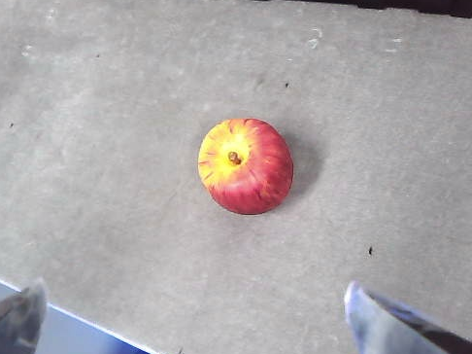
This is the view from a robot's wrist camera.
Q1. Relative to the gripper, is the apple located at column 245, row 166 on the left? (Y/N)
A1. N

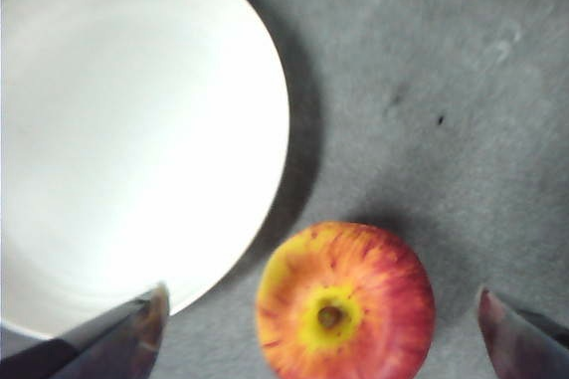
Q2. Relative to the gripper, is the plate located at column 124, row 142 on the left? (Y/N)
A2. Y

